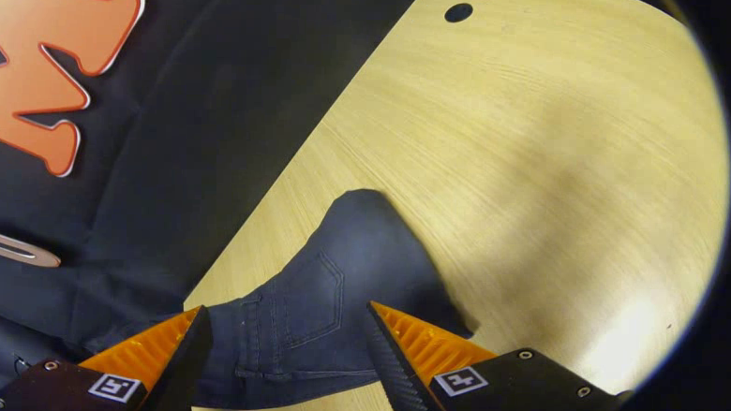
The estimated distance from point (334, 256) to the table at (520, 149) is 215 millimeters.
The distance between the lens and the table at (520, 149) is 253 millimeters.
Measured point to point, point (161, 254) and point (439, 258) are 533 millimeters apart.
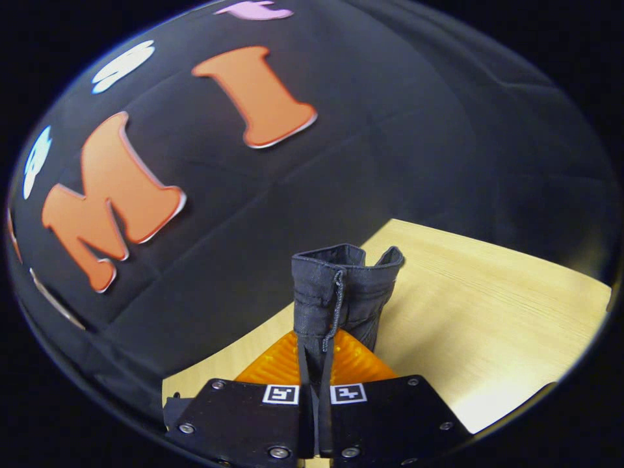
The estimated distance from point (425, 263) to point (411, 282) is 39 millimeters.
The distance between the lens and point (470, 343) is 123 millimeters.
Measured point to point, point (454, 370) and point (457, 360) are 11 millimeters apart.
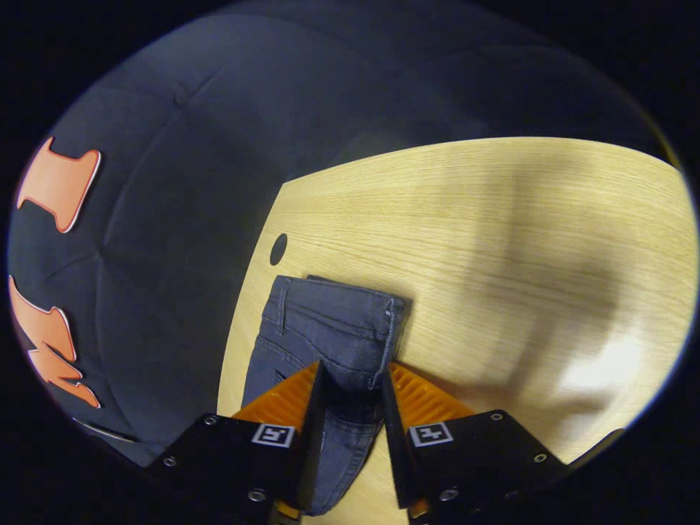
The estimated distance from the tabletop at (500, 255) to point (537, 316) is 42 millimeters.
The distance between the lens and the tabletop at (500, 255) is 106 millimeters.
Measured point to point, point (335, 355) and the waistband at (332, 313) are 34 millimeters apart.
